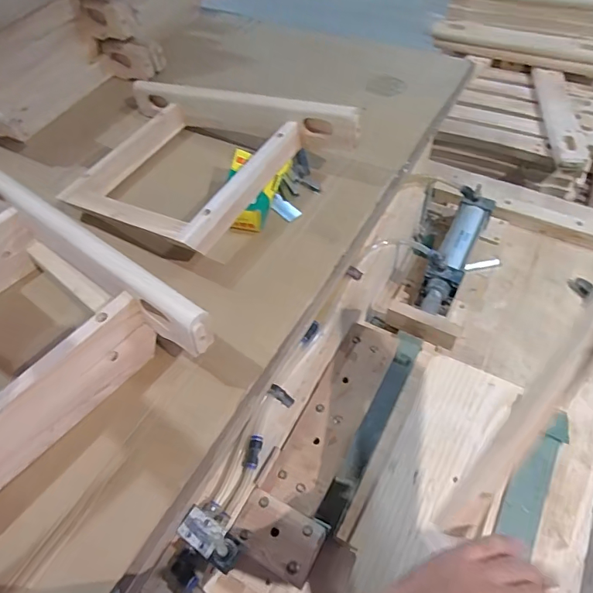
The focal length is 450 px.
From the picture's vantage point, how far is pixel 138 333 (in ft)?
1.837

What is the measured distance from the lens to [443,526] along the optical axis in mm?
409

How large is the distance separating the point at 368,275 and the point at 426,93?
0.428 metres

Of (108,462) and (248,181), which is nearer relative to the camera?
(108,462)

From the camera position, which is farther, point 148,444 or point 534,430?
point 148,444

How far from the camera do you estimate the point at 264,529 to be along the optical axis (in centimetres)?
53.8

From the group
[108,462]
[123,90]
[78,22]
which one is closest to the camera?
[108,462]

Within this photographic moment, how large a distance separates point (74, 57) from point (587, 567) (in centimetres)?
121.8

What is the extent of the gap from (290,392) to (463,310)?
362 millimetres

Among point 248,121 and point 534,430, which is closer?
point 534,430

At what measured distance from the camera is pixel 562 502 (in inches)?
23.89

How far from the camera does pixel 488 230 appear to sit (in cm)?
88.2

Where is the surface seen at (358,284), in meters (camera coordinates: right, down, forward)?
(0.103, -0.020, 0.741)

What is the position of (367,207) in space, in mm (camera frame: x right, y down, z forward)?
(114, -143, 722)

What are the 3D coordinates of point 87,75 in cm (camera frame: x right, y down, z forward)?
(-44.8, -47.3, 96.3)

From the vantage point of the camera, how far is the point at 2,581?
445 mm

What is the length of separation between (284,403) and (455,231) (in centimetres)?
44.4

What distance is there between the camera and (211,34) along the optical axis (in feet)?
3.570

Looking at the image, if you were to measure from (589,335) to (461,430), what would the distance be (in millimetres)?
327

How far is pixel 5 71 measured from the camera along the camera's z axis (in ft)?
2.570

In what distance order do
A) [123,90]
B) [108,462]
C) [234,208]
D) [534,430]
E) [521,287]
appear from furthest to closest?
1. [123,90]
2. [521,287]
3. [234,208]
4. [108,462]
5. [534,430]

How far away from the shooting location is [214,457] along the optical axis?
52.1 cm

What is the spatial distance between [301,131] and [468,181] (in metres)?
0.440
